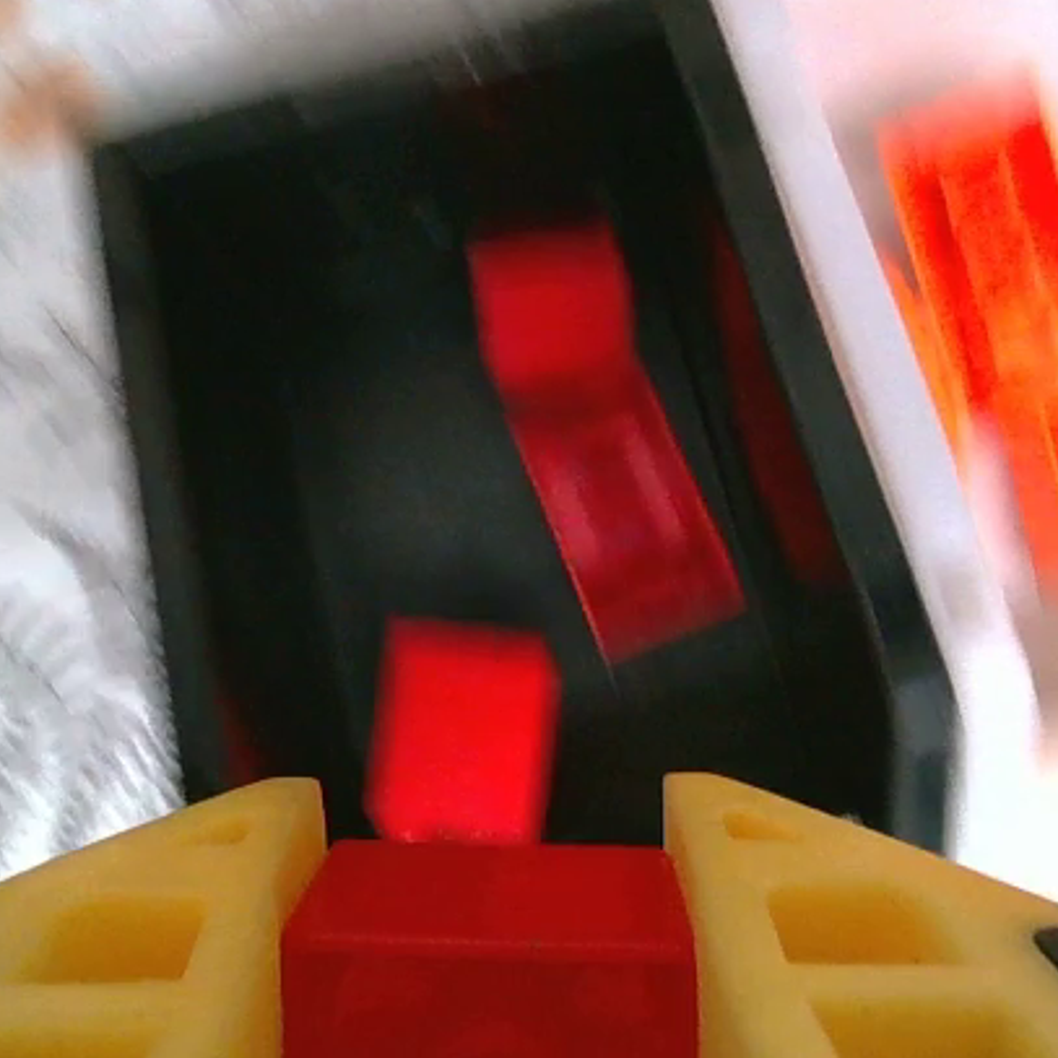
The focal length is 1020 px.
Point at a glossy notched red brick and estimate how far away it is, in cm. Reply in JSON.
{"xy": [438, 960], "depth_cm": 6.4}
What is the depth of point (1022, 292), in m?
0.20
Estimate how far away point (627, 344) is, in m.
0.23
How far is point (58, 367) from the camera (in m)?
0.27
